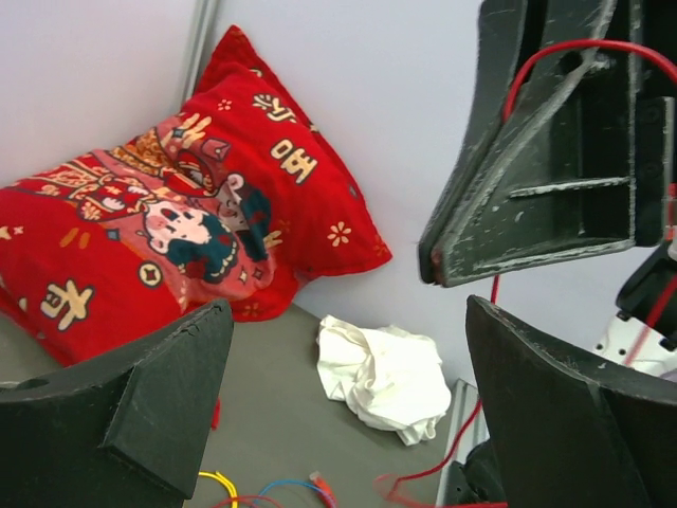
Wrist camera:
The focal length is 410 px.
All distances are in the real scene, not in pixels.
The distance of the spot at [381, 441] from the spot at [321, 288] is about 35.5 cm.
In this image, the depth of the spot at [500, 492] is roughly 43.3 cm.
The spot at [381, 441] has a depth from the camera of 59.8 cm.
